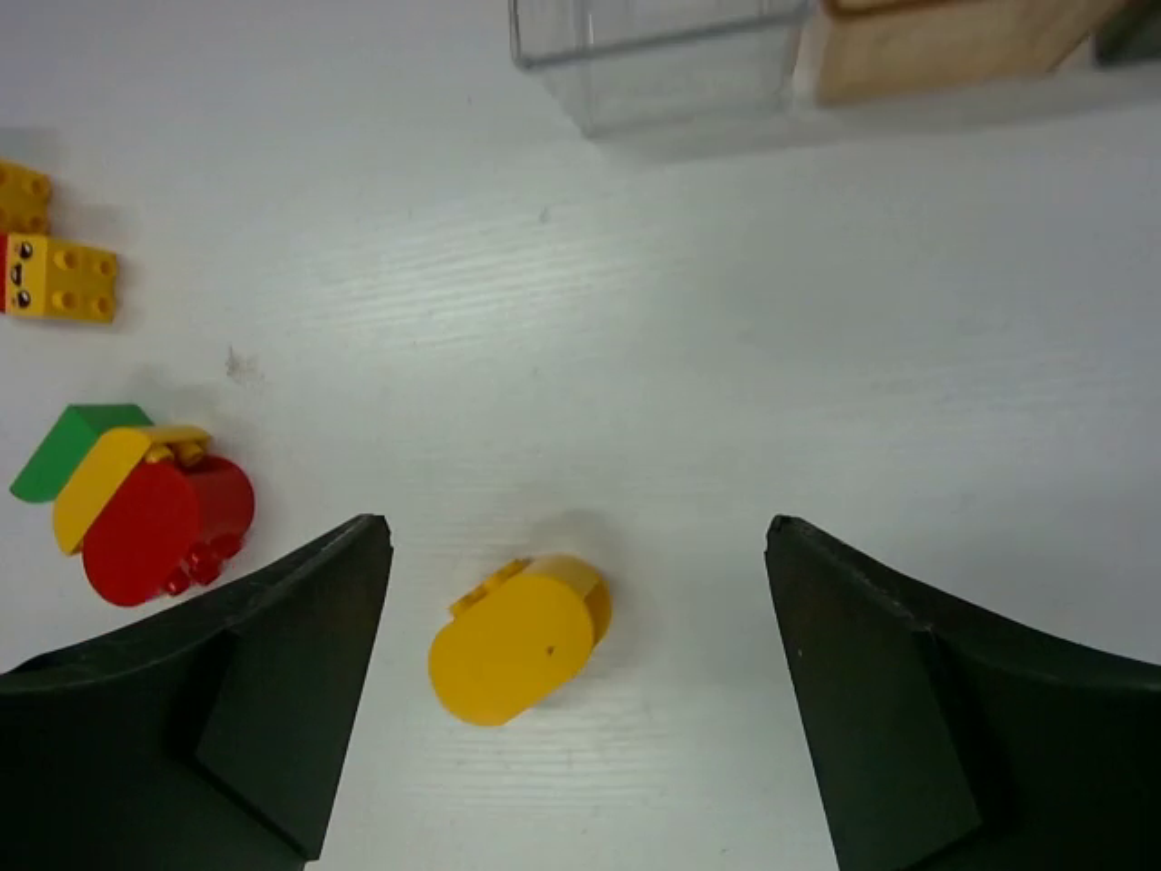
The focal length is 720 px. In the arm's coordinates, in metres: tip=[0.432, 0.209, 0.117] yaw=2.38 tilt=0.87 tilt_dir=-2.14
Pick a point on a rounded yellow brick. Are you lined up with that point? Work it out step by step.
Rounded yellow brick: pixel (519, 645)
Where the gripper would land if it went straight down: (649, 488)
Error right in the picture ~ -0.039 m
Error up in the picture ~ -0.049 m
Picture right, in the arm's axes = (cos(yaw), sin(yaw)) = (cos(2.38), sin(2.38)) = (-0.724, 0.690)
Picture up, in the arm's axes = (-sin(yaw), cos(yaw)) = (-0.690, -0.724)
Move = error right * picture right + error up * picture up = -0.039 * (-0.724, 0.690) + (-0.049) * (-0.690, -0.724) = (0.062, 0.009) m
Target = tip + move = (0.432, 0.209) + (0.062, 0.009) = (0.494, 0.218) m
Length of the move = sqrt(0.062**2 + 0.009**2) = 0.063 m
Lined up (within 0.02 m)? 0.063 >= 0.02, so no
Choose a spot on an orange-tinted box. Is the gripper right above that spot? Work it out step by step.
Orange-tinted box: pixel (944, 46)
Where the gripper would land if it went straight down: (649, 488)
Error right in the picture ~ 0.089 m
Error up in the picture ~ 0.126 m
Picture right, in the arm's axes = (cos(yaw), sin(yaw)) = (cos(2.38), sin(2.38)) = (-0.724, 0.690)
Picture up, in the arm's axes = (-sin(yaw), cos(yaw)) = (-0.690, -0.724)
Move = error right * picture right + error up * picture up = 0.089 * (-0.724, 0.690) + 0.126 * (-0.690, -0.724) = (-0.151, -0.030) m
Target = tip + move = (0.432, 0.209) + (-0.151, -0.030) = (0.281, 0.179) m
Length of the move = sqrt((-0.151)**2 + (-0.030)**2) = 0.154 m
Lined up (within 0.02 m)? 0.154 >= 0.02, so no
